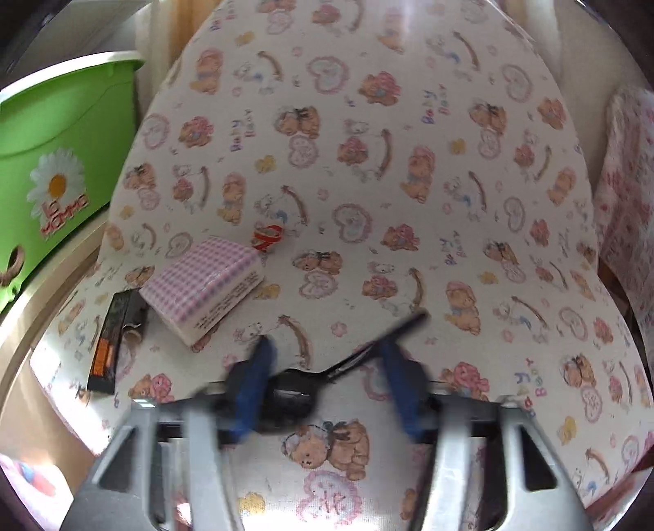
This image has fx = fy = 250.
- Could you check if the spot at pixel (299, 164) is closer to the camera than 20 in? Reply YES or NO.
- YES
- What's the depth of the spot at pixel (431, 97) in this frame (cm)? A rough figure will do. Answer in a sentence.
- Looking through the camera, the spot at pixel (431, 97) is about 15 cm away.
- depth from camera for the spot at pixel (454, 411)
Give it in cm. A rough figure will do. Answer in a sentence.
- The z-distance from the camera to the spot at pixel (454, 411) is 6 cm.
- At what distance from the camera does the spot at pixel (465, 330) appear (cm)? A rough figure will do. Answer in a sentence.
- From where the picture was taken, the spot at pixel (465, 330) is about 13 cm away.
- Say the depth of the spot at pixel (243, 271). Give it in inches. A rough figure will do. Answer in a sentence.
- In camera coordinates, the spot at pixel (243, 271) has a depth of 6 in.
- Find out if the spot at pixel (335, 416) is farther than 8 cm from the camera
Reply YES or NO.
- YES
